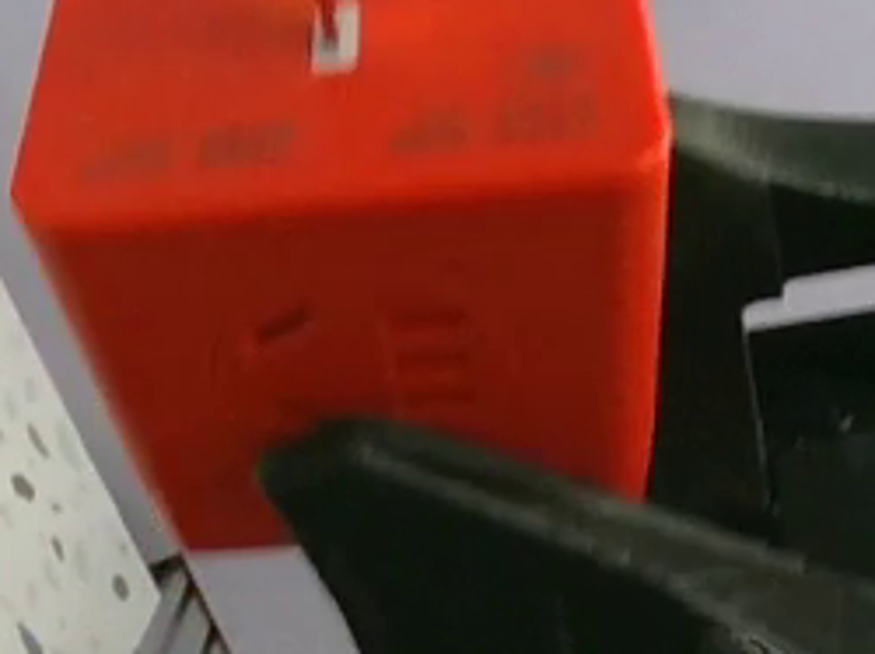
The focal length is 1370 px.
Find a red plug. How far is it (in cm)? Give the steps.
Pixel: (348, 155)
Edges: (14, 193), (663, 109)
Span in pixels = √((663 − 14)² + (193 − 109)²) = 654 px
Physical span ≈ 5.9 cm
Depth = focal length × physical span / span in pixels = 1370 × 5.9 / 654 = 12.4 cm
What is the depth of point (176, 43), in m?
0.13
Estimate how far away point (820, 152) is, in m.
0.21
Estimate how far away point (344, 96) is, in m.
0.12
